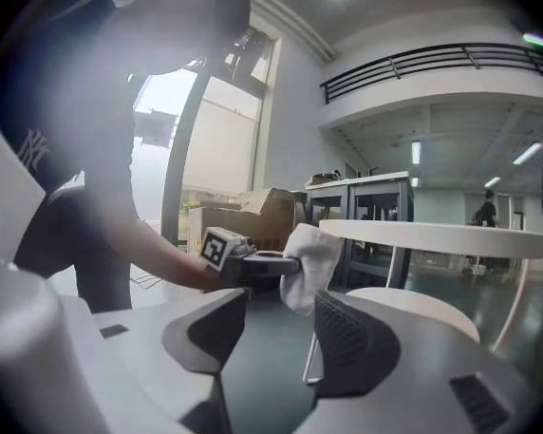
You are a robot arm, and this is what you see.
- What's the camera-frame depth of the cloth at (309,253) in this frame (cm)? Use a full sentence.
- Along the camera's viewing axis, the cloth at (309,253) is 23 cm out.
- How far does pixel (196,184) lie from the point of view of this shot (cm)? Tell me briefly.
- From the lens, pixel (196,184) is about 162 cm away.
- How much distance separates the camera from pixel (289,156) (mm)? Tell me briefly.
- Pixel (289,156) has a depth from the camera of 2100 mm.
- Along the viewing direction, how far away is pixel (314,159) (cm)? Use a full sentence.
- The estimated depth of pixel (314,159) from the camera is 253 cm.
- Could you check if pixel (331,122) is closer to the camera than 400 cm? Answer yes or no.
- yes
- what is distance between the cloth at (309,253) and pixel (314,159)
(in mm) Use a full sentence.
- The 3D distance between the cloth at (309,253) and pixel (314,159) comes to 2689 mm.
